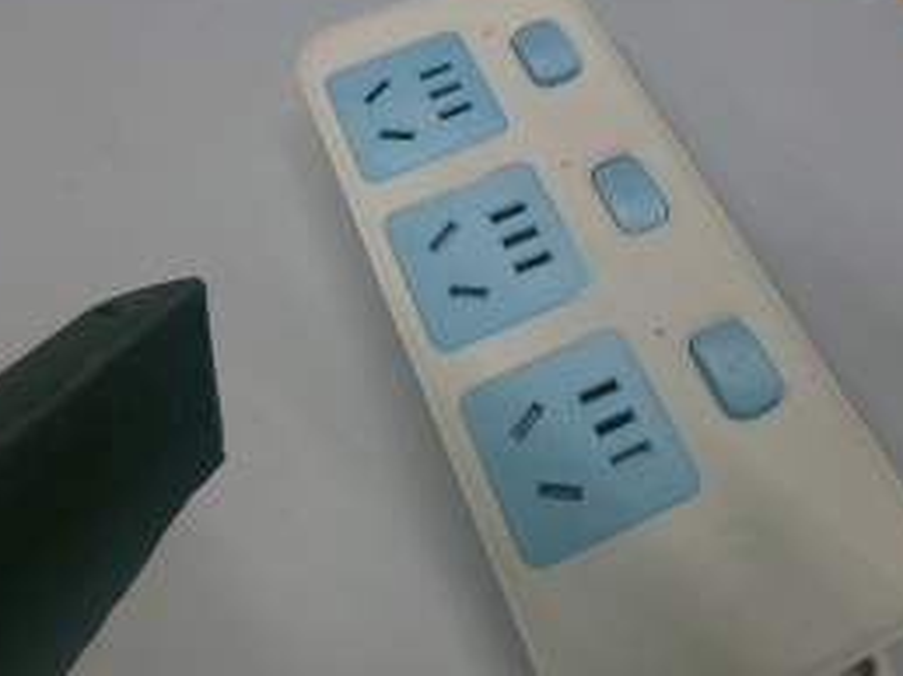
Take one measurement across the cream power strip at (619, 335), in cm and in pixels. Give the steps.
Real size ≈ 7.0 cm
Edges: (430, 411), (765, 277)
Size in the image = √((765 − 430)² + (411 − 277)²) = 361 px
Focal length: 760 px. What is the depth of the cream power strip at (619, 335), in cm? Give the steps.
Depth = focal length × real size ÷ size in the image = 760 × 7.0 ÷ 361 = 14.7 cm
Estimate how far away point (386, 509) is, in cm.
16.1
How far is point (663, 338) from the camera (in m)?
0.145
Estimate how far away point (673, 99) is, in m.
0.208
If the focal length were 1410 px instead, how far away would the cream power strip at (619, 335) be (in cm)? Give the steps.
Depth = focal length × real size ÷ size in the image = 1410 × 7.0 ÷ 361 = 27.3 cm
